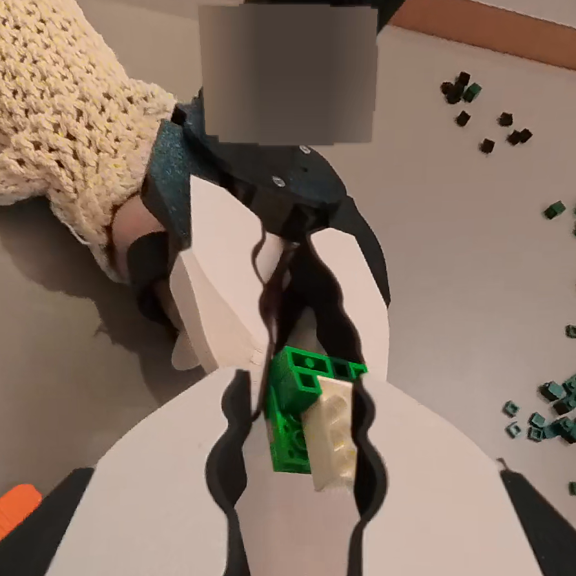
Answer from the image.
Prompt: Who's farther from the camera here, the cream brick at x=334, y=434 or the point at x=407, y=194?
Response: point at x=407, y=194

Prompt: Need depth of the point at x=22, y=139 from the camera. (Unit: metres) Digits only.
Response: 0.266

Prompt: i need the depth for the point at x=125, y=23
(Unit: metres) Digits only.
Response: 0.400

